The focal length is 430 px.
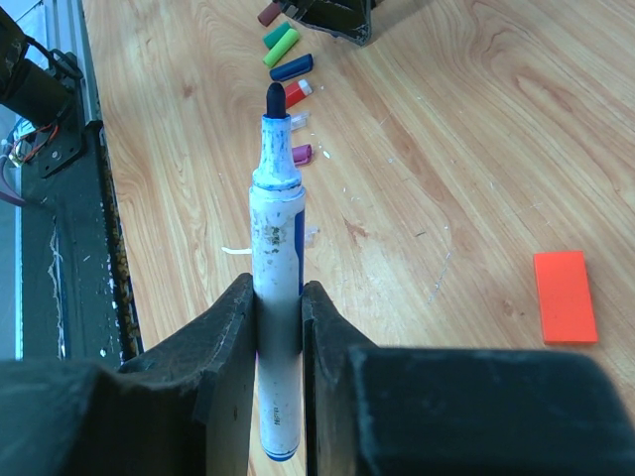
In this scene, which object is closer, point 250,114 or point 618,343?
point 618,343

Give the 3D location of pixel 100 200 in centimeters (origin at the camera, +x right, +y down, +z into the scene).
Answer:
(-22.9, -3.9, 43.7)

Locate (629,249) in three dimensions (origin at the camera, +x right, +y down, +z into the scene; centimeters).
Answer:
(17.4, 0.6, 24.5)

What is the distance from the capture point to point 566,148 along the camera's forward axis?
0.28m

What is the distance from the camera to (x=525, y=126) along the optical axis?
0.29 m

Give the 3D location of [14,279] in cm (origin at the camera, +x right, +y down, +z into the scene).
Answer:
(-33.2, 4.5, 44.7)

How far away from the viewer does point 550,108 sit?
11.45 inches

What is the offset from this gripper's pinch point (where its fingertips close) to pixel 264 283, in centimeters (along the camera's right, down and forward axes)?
(-0.2, -0.5, -3.2)

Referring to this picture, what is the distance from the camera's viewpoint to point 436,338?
267 millimetres

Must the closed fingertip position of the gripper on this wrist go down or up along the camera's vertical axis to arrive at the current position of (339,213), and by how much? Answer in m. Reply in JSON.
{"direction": "up", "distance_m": 0.036}

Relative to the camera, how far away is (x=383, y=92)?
0.35 m

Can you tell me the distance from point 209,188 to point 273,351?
0.28 meters

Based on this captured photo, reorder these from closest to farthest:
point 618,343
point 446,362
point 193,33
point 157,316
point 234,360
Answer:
point 446,362
point 234,360
point 618,343
point 157,316
point 193,33

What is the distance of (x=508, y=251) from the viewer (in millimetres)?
269

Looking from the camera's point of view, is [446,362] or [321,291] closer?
[446,362]

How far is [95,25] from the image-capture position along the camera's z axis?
58.5 cm

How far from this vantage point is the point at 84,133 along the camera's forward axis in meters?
0.49

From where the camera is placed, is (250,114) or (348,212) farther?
(250,114)

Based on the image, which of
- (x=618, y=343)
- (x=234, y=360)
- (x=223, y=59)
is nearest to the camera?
(x=234, y=360)

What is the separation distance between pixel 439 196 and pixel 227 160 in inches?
7.67

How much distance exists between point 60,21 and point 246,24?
385mm

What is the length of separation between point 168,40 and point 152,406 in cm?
54.5

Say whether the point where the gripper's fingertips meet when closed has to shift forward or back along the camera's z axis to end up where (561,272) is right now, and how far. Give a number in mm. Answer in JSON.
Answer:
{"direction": "forward", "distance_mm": 93}

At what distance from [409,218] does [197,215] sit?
7.42 inches

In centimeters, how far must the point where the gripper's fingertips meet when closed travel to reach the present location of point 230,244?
21.4

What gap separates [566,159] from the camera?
27.5cm

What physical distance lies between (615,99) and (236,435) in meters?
0.31
